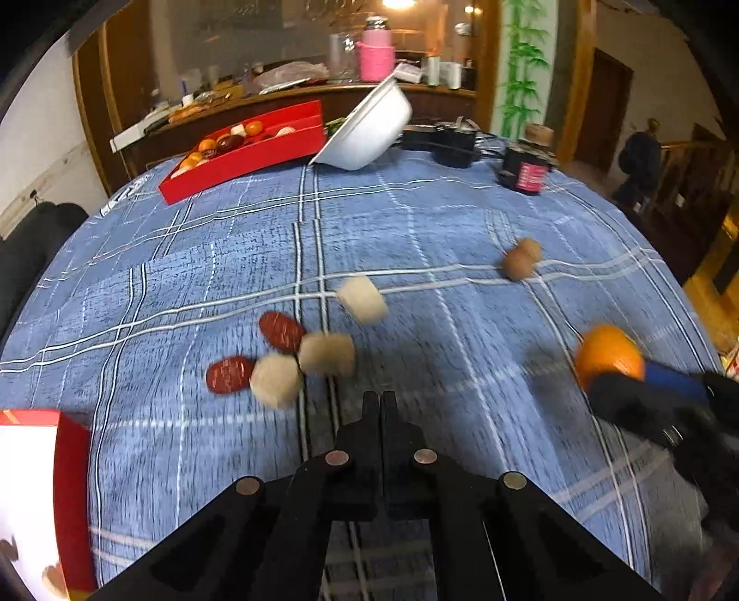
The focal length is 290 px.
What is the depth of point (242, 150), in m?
0.270
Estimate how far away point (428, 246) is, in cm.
20.4
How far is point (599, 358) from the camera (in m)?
0.079
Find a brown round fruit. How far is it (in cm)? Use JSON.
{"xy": [283, 332], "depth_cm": 14.3}
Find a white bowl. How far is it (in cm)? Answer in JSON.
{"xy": [373, 126], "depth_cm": 22.4}
